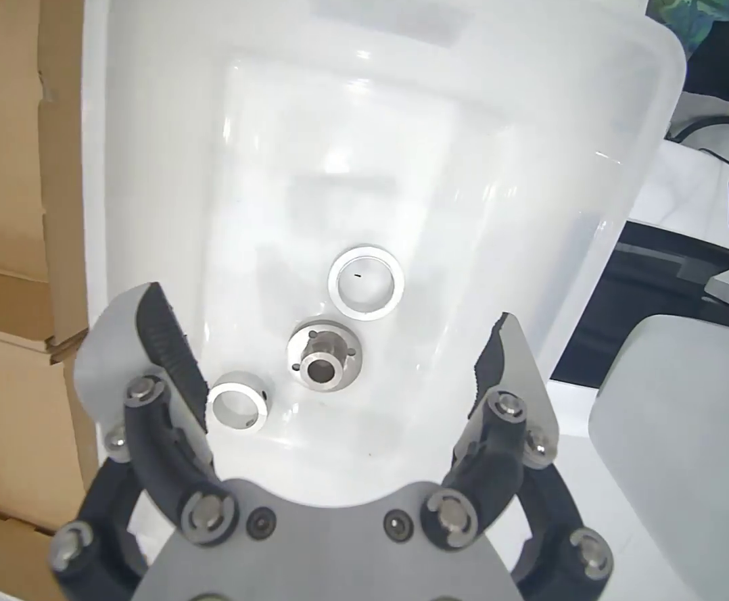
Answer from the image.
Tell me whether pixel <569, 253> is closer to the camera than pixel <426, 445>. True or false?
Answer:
true
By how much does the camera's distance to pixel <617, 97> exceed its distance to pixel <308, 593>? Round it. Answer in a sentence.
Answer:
Subtracting the depth of pixel <308, 593> from that of pixel <617, 97> gives 14 cm.
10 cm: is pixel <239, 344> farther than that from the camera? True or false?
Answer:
true
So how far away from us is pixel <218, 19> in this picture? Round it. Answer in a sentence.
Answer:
Along the camera's viewing axis, pixel <218, 19> is 17 cm out.
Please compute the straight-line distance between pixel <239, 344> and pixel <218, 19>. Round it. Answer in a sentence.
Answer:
Measured point to point, pixel <239, 344> and pixel <218, 19> are 20 cm apart.
